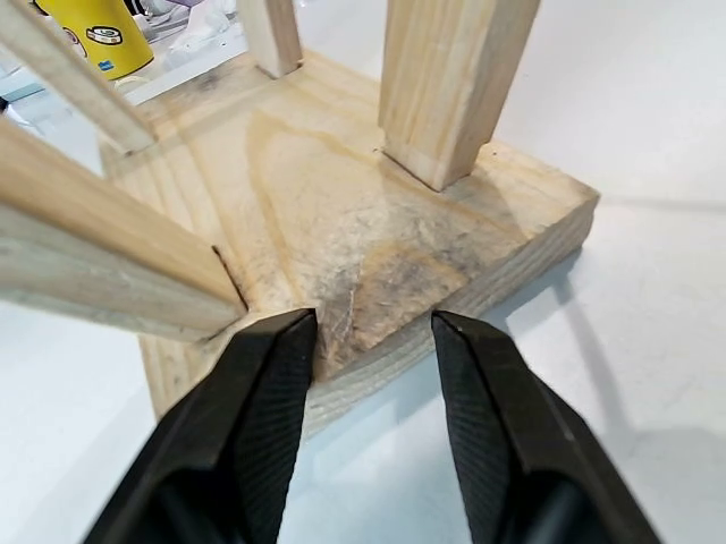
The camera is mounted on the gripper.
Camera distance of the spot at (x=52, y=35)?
14.4 cm.

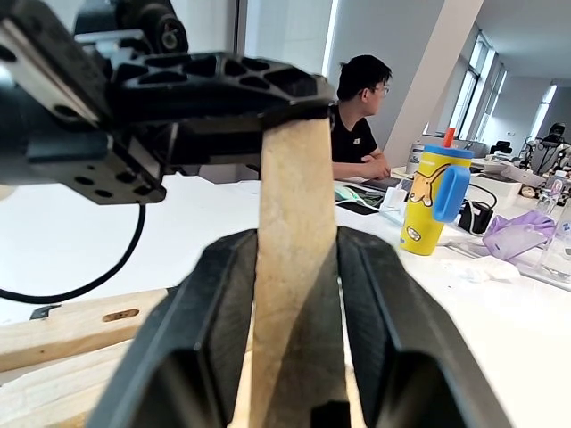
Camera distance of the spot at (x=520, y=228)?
51.9 cm.

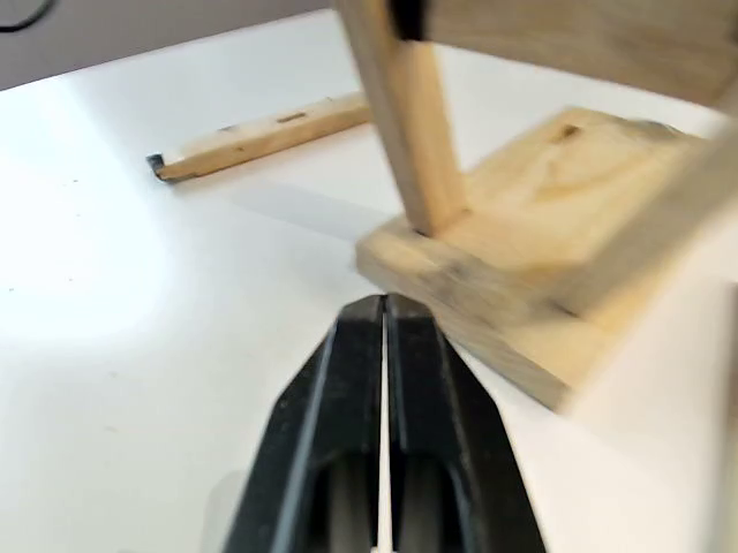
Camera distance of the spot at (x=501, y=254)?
18.9 cm.

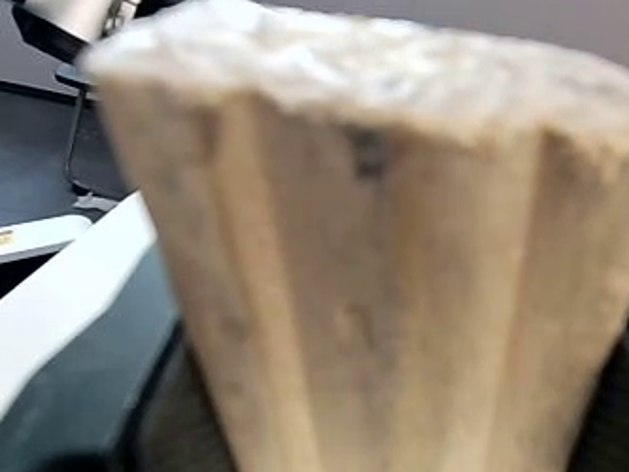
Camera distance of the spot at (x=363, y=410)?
6.3 cm.

